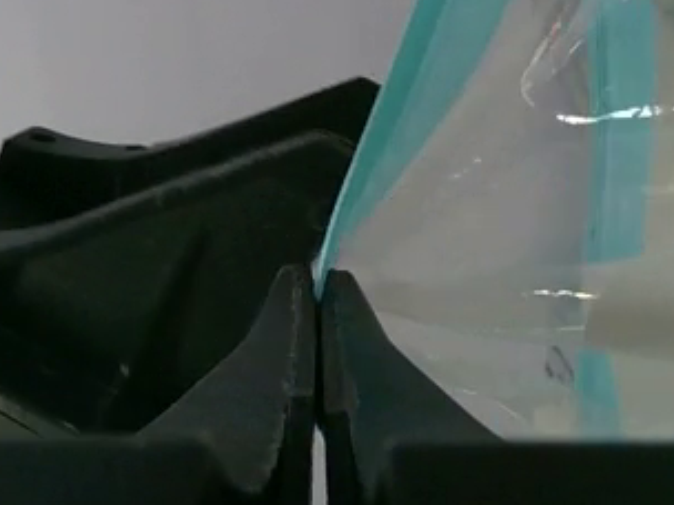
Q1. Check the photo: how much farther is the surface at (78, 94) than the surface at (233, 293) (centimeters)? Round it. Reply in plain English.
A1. Relative to the surface at (233, 293), the surface at (78, 94) is further back by 42 cm.

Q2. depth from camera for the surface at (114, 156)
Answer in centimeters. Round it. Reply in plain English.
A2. The scene depth at the surface at (114, 156) is 25 cm.

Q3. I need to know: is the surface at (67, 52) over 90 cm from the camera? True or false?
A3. false

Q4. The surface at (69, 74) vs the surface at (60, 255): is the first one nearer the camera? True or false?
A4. false

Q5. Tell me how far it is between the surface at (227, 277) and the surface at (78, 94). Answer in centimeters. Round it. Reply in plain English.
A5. Straight-line distance, the surface at (227, 277) to the surface at (78, 94): 47 cm.

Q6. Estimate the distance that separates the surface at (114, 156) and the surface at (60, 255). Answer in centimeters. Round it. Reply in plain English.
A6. The straight-line distance between the surface at (114, 156) and the surface at (60, 255) is 7 cm.

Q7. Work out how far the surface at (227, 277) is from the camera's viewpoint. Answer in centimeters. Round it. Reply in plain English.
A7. Along the camera's viewing axis, the surface at (227, 277) is 18 cm out.

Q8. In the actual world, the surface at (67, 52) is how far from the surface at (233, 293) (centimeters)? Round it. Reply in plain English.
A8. The segment joining the surface at (67, 52) and the surface at (233, 293) has a length of 46 cm.

